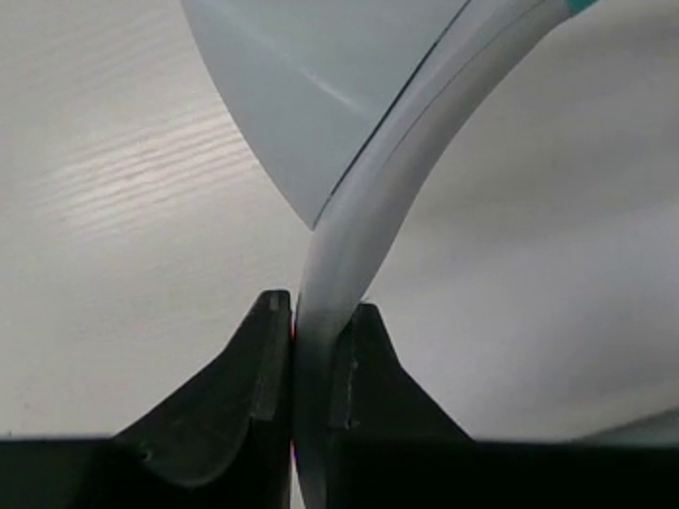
Query: How far is the point at (395,293) from me, looking through this camera?
Result: Around 352 mm.
Query: What is the distance between the point at (353,74) and the point at (188,252), measured point to point?
Result: 254 mm
Query: Compute the depth of the point at (200,66) in camera coordinates.
Result: 342 mm from the camera.
Query: Report the depth value at the point at (353,74).
Result: 117 mm, roughly.
Query: Tell me the distance between the camera and the point at (490,297).
Result: Looks like 348 mm.
